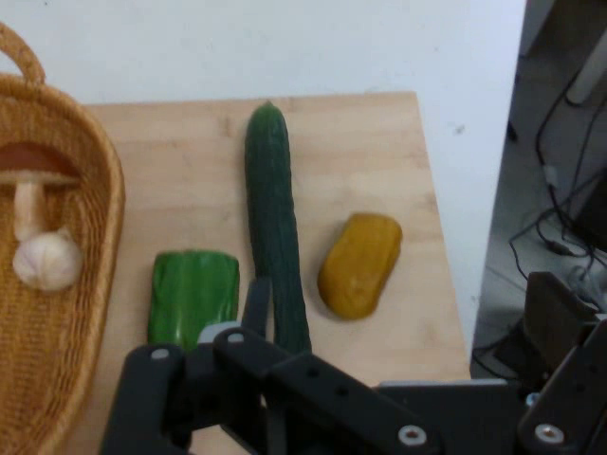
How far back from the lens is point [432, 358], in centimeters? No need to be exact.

46 centimeters.

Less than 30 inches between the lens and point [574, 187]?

No.

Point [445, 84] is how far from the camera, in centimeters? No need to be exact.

60 centimeters.

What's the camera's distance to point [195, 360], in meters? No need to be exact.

0.14 meters.

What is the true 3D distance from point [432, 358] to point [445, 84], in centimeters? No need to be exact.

29 centimeters.

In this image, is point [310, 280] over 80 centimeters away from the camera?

No.

